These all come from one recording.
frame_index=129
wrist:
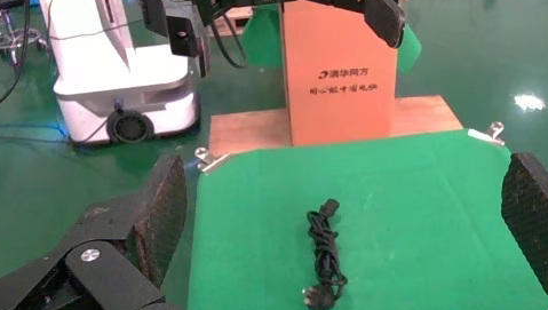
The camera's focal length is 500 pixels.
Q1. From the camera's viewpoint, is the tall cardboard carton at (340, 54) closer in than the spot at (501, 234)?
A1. No.

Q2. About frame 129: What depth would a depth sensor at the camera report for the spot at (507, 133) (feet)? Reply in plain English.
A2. As far as I can tell, the spot at (507, 133) is 6.5 ft from the camera.

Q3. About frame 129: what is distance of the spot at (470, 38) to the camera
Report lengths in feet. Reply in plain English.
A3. Seen from the camera, the spot at (470, 38) lies at a depth of 8.7 ft.

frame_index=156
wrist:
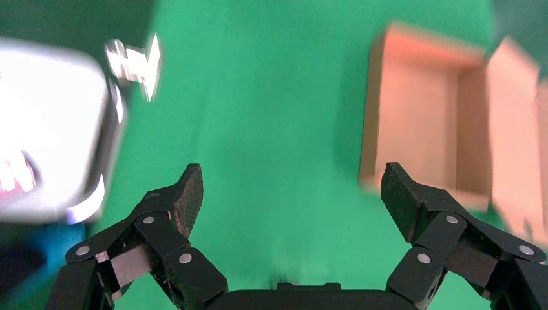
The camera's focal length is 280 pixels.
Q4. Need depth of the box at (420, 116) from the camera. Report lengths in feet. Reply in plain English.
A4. The box at (420, 116) sits 1.5 ft from the camera.

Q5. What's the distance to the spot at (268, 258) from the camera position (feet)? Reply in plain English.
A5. From the lens, the spot at (268, 258) is about 1.2 ft away.

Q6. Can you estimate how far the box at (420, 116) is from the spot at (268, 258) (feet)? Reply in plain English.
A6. The vector from the spot at (268, 258) to the box at (420, 116) has a length of 1.0 ft.

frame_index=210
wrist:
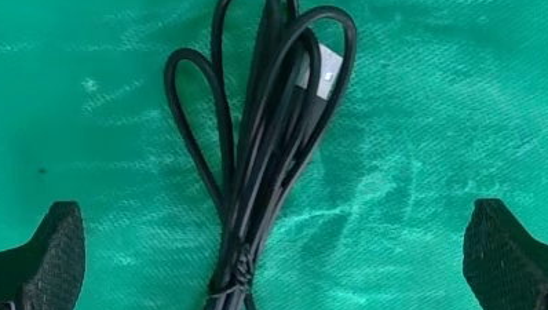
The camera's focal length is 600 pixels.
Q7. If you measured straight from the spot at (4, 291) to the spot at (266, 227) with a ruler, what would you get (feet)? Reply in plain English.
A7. The distance from the spot at (4, 291) to the spot at (266, 227) is 0.3 ft.

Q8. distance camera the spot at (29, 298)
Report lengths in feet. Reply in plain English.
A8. Measured from the camera, the spot at (29, 298) is 0.4 ft away.

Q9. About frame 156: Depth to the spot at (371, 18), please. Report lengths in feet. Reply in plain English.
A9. In camera coordinates, the spot at (371, 18) has a depth of 1.5 ft.

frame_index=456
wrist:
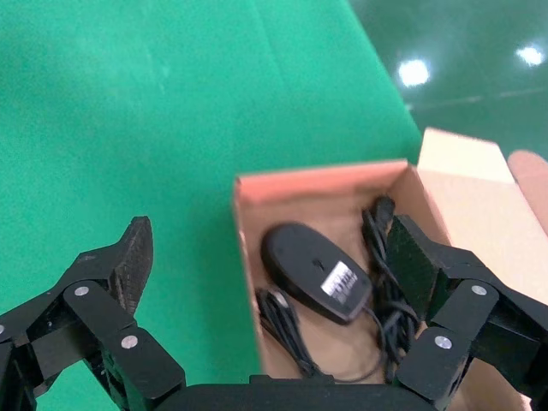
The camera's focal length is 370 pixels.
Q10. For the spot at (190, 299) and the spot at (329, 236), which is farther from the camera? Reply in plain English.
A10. Of the spot at (190, 299) and the spot at (329, 236), the camera is farther from the spot at (329, 236).

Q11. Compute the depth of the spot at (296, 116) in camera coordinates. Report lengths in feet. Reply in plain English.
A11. The estimated depth of the spot at (296, 116) from the camera is 1.5 ft.

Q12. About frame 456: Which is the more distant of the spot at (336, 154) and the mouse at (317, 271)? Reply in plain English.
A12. Looking at the spot at (336, 154) and the mouse at (317, 271), the one further back is the spot at (336, 154).

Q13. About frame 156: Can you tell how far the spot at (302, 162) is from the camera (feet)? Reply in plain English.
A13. The distance from the camera to the spot at (302, 162) is 1.3 ft.

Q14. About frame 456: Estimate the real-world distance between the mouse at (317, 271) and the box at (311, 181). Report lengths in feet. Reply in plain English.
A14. Going straight from the mouse at (317, 271) to the box at (311, 181) covers 0.3 ft.

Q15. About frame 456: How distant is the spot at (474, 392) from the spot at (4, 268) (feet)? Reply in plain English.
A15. The direct distance between the spot at (4, 268) and the spot at (474, 392) works out to 1.4 ft.

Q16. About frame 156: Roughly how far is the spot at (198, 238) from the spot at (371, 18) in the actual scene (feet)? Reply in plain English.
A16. The vector from the spot at (198, 238) to the spot at (371, 18) has a length of 1.4 ft.

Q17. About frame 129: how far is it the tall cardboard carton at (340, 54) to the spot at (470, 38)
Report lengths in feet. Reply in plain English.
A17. The 3D distance between the tall cardboard carton at (340, 54) and the spot at (470, 38) comes to 4.2 ft.

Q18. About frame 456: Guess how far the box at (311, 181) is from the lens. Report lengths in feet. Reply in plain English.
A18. The range from the camera to the box at (311, 181) is 1.2 ft.

